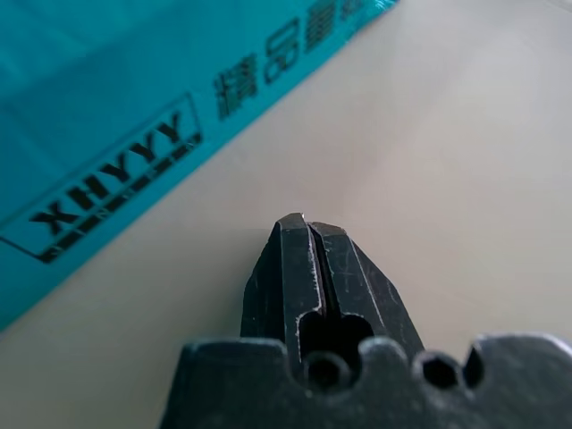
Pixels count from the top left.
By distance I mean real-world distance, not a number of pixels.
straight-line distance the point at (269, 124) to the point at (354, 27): 2.5 in
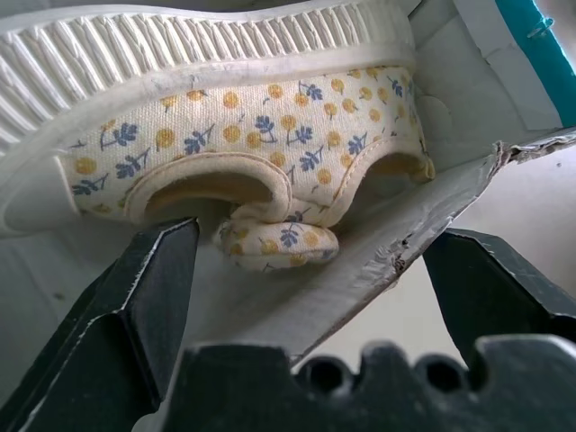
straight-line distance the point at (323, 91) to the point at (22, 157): 3.1 in
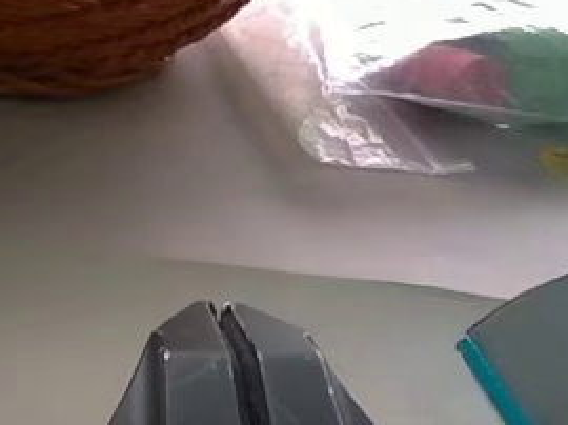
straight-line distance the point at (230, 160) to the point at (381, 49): 3.4 in
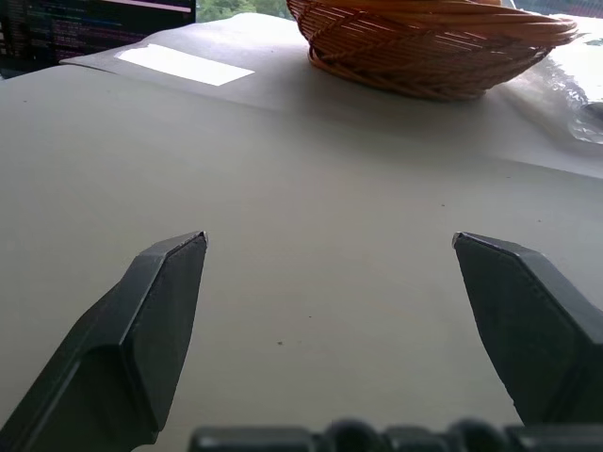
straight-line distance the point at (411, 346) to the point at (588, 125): 11.2 in
